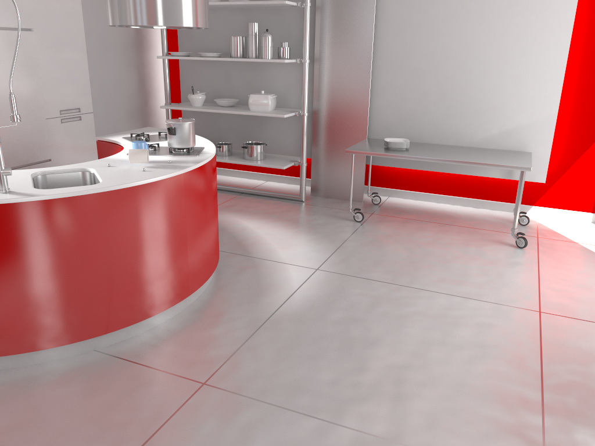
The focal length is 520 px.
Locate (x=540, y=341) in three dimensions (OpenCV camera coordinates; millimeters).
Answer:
(1365, 668, 2899)

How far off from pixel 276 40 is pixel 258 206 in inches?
69.1

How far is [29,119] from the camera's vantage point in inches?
184

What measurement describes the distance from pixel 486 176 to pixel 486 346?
2521 millimetres

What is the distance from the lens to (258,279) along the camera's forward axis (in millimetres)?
3614

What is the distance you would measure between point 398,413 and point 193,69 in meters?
4.73

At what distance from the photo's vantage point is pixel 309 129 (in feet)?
18.2

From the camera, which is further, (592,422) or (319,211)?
(319,211)

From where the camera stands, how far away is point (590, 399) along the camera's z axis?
2421 millimetres

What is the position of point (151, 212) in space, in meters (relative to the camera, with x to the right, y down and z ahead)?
(-0.78, -0.06, 2.74)

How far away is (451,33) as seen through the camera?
4.71 metres

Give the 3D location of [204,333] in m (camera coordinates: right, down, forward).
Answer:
(-0.53, 0.62, 2.92)

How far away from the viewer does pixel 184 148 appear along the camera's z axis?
3352 millimetres

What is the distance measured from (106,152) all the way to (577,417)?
340 cm

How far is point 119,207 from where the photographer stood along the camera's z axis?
8.47 feet

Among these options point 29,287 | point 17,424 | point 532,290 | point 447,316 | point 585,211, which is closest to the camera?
point 17,424

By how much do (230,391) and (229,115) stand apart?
4023 millimetres

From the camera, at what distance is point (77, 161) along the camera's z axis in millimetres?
5267

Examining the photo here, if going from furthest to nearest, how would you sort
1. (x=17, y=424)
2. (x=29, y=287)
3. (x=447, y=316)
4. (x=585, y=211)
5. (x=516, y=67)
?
(x=585, y=211)
(x=516, y=67)
(x=447, y=316)
(x=29, y=287)
(x=17, y=424)

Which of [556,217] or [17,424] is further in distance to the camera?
[556,217]

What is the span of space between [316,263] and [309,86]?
2298mm

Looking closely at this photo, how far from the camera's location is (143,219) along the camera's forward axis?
271 centimetres

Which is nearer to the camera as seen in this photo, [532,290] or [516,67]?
[532,290]
